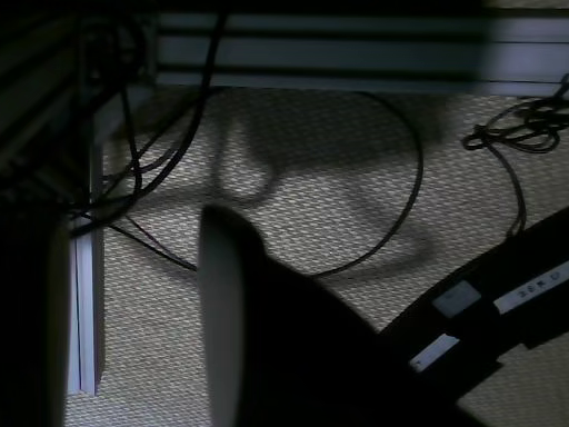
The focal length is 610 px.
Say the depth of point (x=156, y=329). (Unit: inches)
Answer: Roughly 28.0 inches.
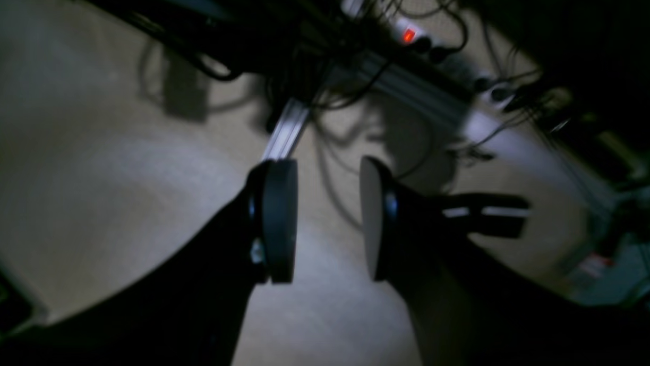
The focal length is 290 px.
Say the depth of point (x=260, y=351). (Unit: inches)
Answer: Roughly 16.2 inches.
